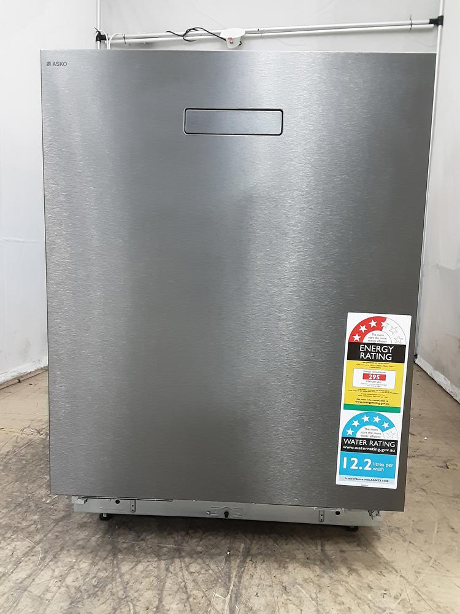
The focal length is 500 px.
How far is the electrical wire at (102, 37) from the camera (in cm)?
249.0
